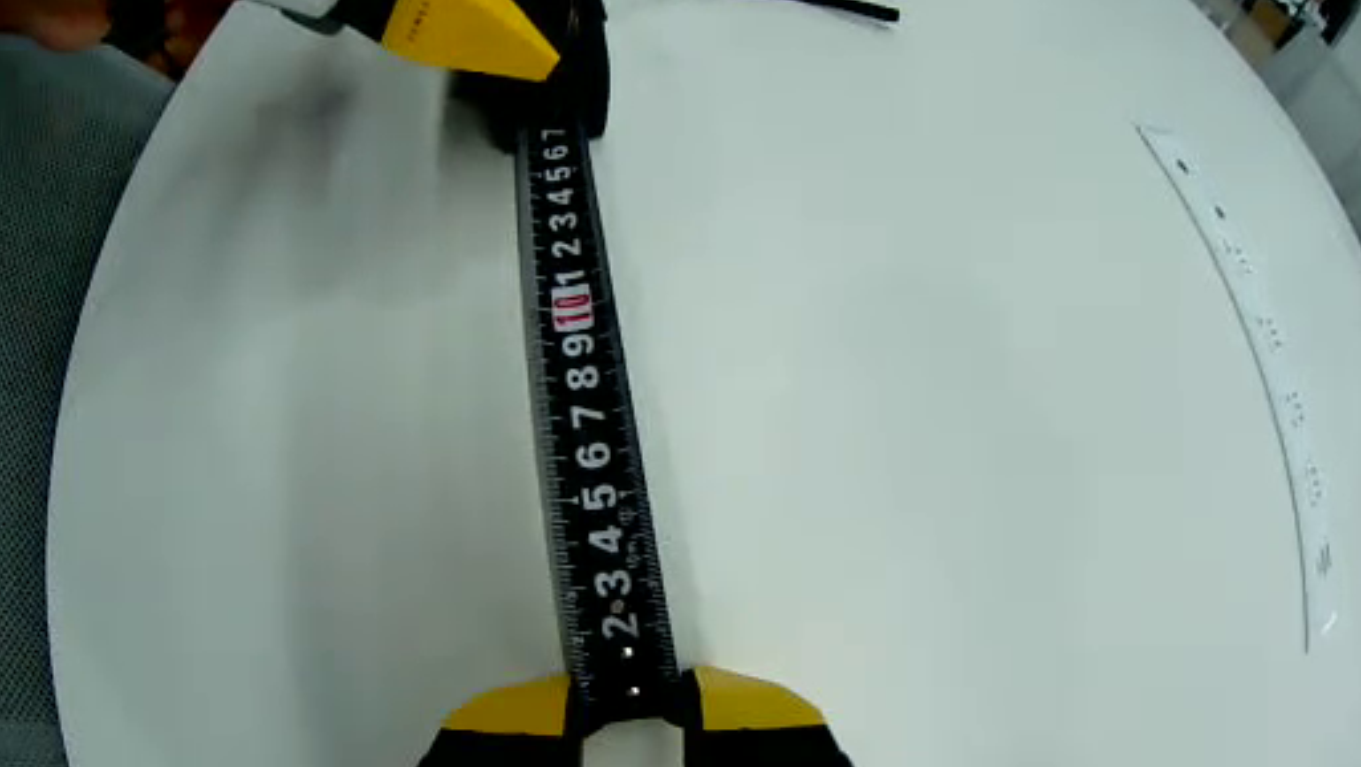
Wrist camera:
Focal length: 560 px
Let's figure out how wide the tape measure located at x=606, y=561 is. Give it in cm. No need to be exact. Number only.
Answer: 2
